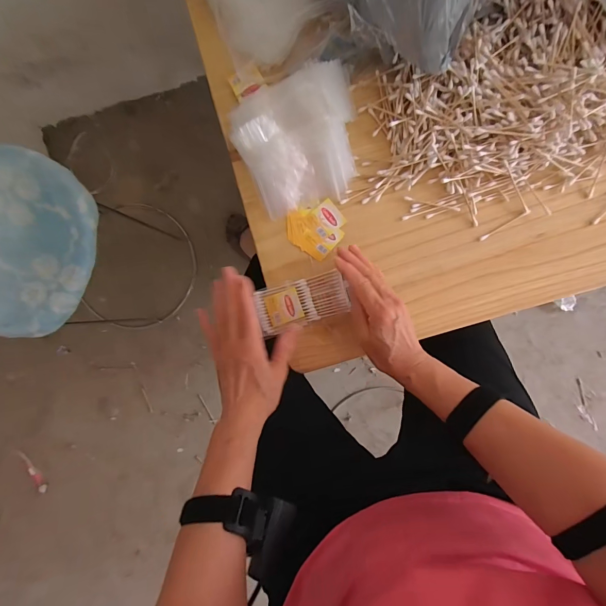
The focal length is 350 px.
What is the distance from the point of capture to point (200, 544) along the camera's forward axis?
0.983 feet

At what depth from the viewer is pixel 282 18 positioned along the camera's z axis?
437mm

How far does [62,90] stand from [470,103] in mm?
938

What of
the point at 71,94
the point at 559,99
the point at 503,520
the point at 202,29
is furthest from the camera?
the point at 71,94

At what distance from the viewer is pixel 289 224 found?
0.45m

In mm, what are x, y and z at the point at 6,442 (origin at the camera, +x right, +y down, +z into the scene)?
(-800, 376, 945)

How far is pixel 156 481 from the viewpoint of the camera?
0.95m

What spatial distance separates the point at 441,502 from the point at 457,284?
251mm

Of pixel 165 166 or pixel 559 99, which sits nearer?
pixel 559 99

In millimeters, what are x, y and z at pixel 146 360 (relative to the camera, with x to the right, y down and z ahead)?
(-430, 157, 959)

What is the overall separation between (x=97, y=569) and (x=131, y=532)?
14.6 centimetres

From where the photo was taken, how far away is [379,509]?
0.39 metres

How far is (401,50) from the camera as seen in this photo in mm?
395

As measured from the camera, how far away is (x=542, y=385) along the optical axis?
883mm

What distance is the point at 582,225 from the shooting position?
431 millimetres

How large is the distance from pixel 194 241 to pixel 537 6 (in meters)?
0.80

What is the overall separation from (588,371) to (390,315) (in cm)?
85.0

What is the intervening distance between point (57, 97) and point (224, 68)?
678 millimetres

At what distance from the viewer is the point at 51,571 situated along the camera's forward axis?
0.95 meters

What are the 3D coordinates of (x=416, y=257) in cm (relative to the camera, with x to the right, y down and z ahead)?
(14.4, -5.7, 44.4)

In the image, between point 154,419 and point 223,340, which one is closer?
point 223,340

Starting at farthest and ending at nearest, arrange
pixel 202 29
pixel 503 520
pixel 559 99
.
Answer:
pixel 202 29, pixel 559 99, pixel 503 520

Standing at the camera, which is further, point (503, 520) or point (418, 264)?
point (418, 264)
